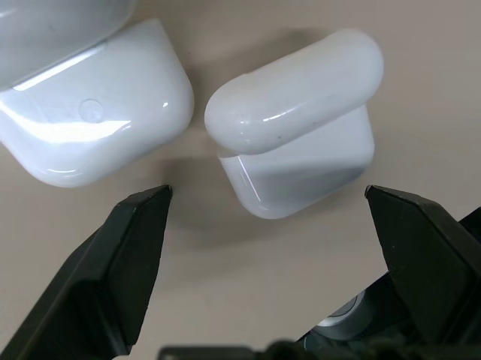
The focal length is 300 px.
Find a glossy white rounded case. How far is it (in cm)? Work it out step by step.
Location: (116, 101)
Edge pixels: (13, 154), (182, 68)
Span in pixels = √((182 - 13)² + (154 - 68)²) = 190 px
Actual span ≈ 4.8 cm
Distance = focal length × actual span / span in pixels = 300 × 4.8 / 190 = 7.6 cm
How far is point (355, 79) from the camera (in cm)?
8.0
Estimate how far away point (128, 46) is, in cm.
7.0
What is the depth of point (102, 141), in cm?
7.4
